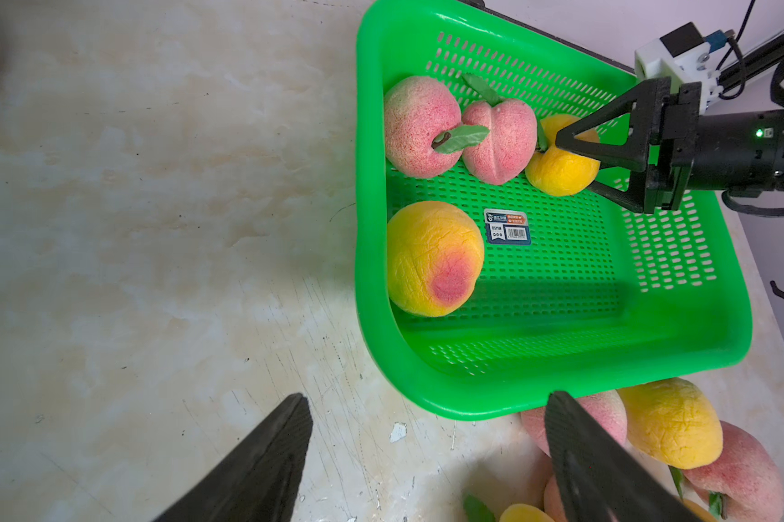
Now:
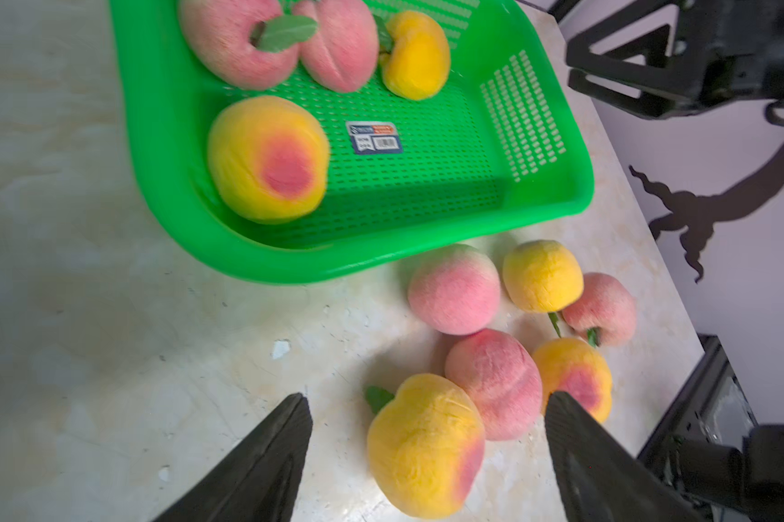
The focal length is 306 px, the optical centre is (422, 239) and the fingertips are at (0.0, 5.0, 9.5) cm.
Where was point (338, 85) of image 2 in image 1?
[490, 180]
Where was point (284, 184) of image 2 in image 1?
[446, 293]
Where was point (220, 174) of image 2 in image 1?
[394, 271]
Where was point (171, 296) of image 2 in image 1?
[324, 360]
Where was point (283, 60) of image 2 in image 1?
[452, 158]
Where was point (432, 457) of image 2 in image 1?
out of view
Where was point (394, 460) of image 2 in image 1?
out of view
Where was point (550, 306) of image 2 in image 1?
[676, 462]
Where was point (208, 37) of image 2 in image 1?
[401, 140]
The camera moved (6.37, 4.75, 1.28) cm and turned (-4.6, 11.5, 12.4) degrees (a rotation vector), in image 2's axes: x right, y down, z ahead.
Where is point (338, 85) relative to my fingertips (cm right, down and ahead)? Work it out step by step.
Match in image 1: (490, 180)
Lens distortion: small
Without the rotation = (490, 180) rotated by (4.6, -11.5, -12.4) degrees = (412, 149)
Shift in x = 412 − 338 = 74 px
Pixels from centre = 412 − 422 = -10 px
Depth = (focal length × move right − pixels from centre × move ahead) ÷ shift = (306 × 6.37 − (-10) × 1.28) ÷ 74 = (1949.22 − (-12.8)) ÷ 74 = 1962.02 ÷ 74 = 26.5 cm
Right of the camera ≈ -7.3 cm
Down from the camera ≈ -12.5 cm
From the fingertips = (right, down, depth) − fingertips = (-7.3, -12.5, 26.5) − (0.0, 5.0, 9.5) = (-7.3, -17.5, 17.0) cm
Would closing now pinch that exact spot? no
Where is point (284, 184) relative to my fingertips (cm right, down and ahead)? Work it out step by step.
Match in image 1: (446, 293)
Lens distortion: small
Without the rotation = (446, 293) rotated by (4.6, -11.5, -12.4) degrees = (393, 268)
Shift in x = 393 − 284 = 109 px
Pixels from centre = 393 − 422 = -29 px
Depth = (focal length × move right − pixels from centre × move ahead) ÷ shift = (306 × 6.37 − (-29) × 1.28) ÷ 109 = (1949.22 − (-37.12)) ÷ 109 = 1986.34 ÷ 109 = 18.2 cm
Right of the camera ≈ -8.3 cm
Down from the camera ≈ -3.1 cm
From the fingertips = (right, down, depth) − fingertips = (-8.3, -3.1, 18.2) − (0.0, 5.0, 9.5) = (-8.3, -8.1, 8.7) cm
Would closing now pinch that exact spot? no
